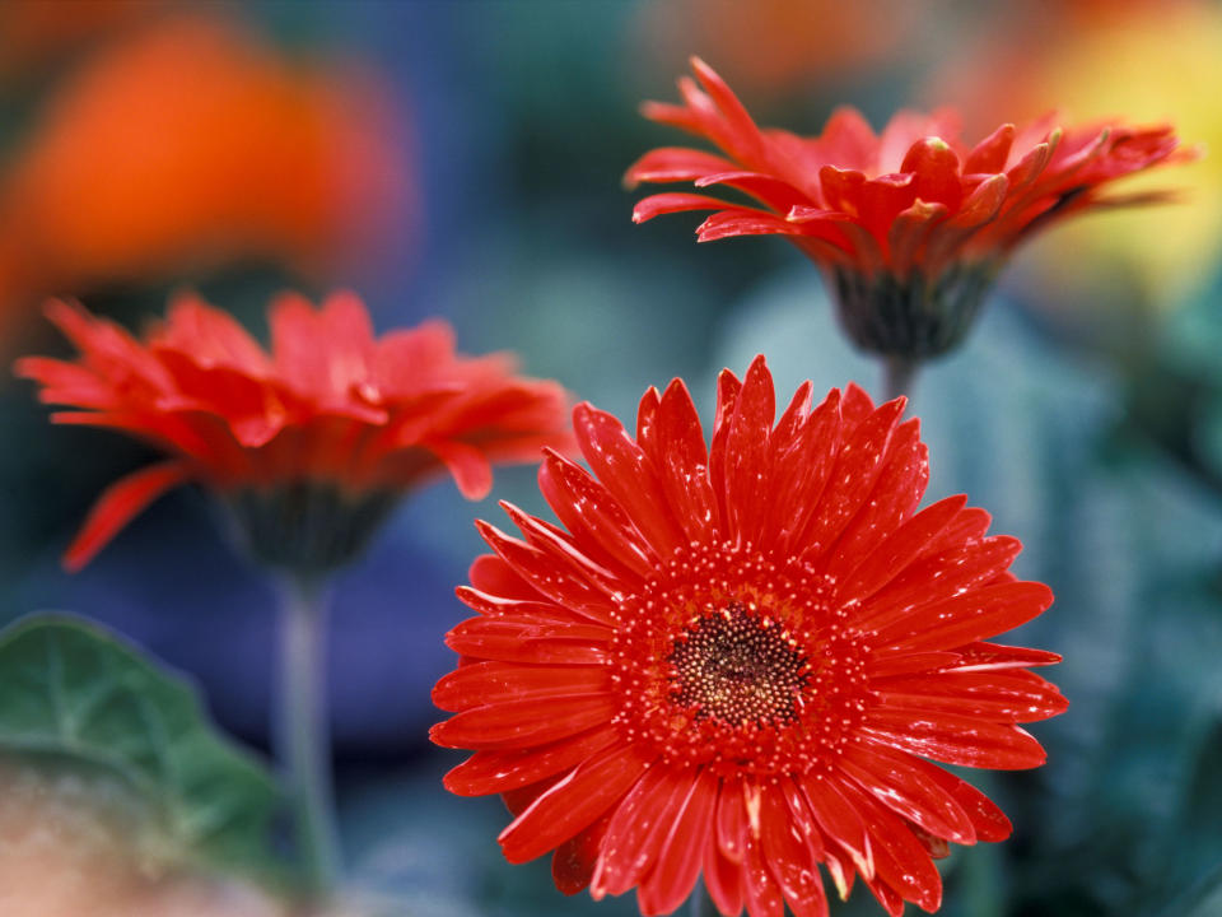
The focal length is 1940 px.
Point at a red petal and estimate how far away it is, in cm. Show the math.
Location: (955, 739)
Edges: (866, 721), (1046, 757)
Apparent span = sqrt((1046 - 866)^2 + (757 - 721)^2) = 184 px
Real span: about 2.5 cm
Distance from the camera = focal length * real span / apparent span = 1940 * 2.5 / 184 = 26.4 cm
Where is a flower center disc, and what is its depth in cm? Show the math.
Location: (738, 665)
Edges: (616, 629), (868, 701)
Apparent span = sqrt((868 - 616)^2 + (701 - 629)^2) = 262 px
Real span: about 3.8 cm
Distance from the camera = focal length * real span / apparent span = 1940 * 3.8 / 262 = 28.1 cm
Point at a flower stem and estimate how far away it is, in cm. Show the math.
Location: (307, 729)
Edges: (294, 576), (317, 897)
Apparent span = sqrt((317 - 294)^2 + (897 - 576)^2) = 322 px
Real span: about 5.8 cm
Distance from the camera = focal length * real span / apparent span = 1940 * 5.8 / 322 = 34.9 cm
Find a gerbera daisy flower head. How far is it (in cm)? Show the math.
Location: (892, 200)
Edges: (629, 185), (1164, 196)
Apparent span = sqrt((1164 - 629)^2 + (196 - 185)^2) = 535 px
Real span: about 8.3 cm
Distance from the camera = focal length * real span / apparent span = 1940 * 8.3 / 535 = 30.1 cm
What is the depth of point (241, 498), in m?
0.347
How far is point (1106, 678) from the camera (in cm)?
41.6
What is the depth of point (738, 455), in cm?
27.4
